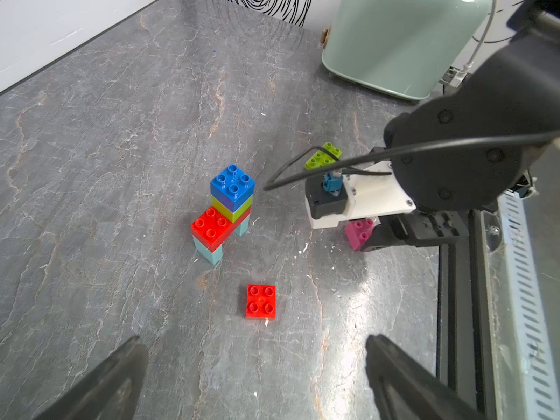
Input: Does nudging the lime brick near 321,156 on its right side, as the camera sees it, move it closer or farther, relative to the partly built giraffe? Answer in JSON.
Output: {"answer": "closer"}
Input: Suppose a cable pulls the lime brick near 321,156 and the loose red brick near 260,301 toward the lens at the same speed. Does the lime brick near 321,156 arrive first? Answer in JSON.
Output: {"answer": "no"}
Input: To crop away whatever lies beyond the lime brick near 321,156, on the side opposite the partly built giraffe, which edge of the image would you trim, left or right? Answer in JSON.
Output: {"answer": "right"}
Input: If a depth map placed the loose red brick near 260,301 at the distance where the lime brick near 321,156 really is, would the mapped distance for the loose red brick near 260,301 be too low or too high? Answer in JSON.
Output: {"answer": "too high"}
